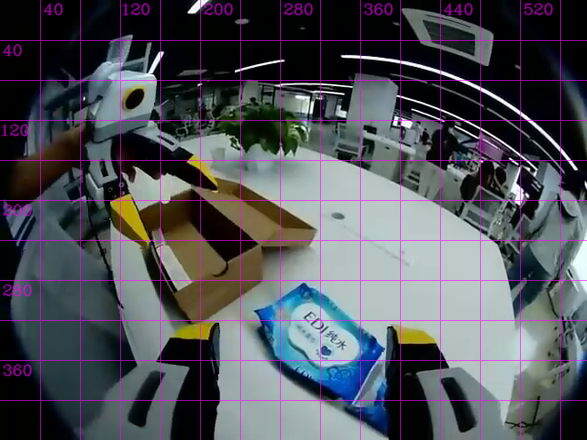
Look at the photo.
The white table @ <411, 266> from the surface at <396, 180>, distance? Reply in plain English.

Approximately 3089 mm.

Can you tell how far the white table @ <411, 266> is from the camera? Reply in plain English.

It's about 429 mm away.

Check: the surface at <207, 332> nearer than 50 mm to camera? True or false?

false

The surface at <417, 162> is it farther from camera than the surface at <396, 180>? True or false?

false

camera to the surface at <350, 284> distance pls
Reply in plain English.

It's 369 mm away.

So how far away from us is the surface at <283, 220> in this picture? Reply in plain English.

Roughly 463 mm.

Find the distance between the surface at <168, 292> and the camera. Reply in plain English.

288 mm.

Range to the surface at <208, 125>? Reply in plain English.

Around 4369 mm.

